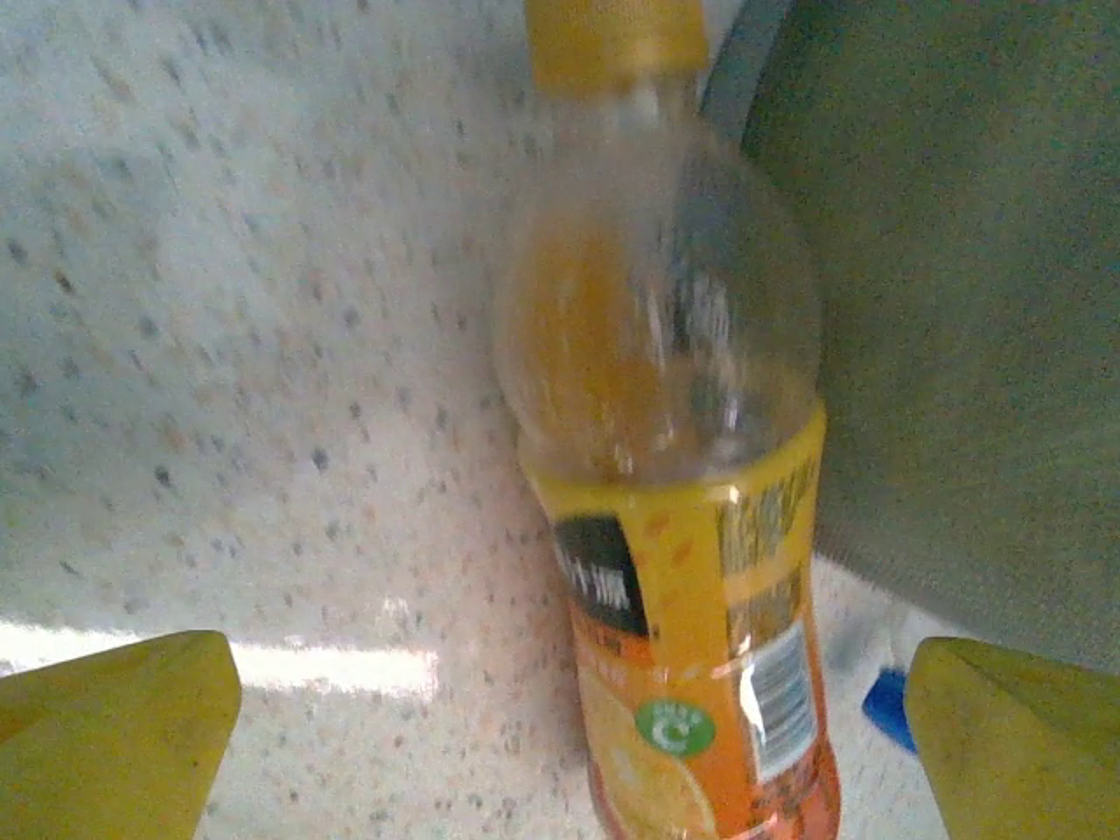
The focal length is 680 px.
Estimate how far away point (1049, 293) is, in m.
0.109
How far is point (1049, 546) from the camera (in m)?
0.127
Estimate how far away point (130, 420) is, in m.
0.115
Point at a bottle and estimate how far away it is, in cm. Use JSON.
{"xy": [658, 322], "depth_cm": 11.3}
